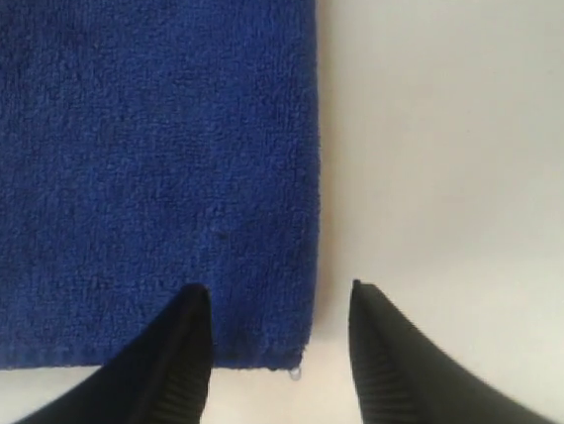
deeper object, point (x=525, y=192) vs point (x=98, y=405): point (x=525, y=192)
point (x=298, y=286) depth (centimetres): 13
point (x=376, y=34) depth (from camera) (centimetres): 13
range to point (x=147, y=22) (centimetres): 13
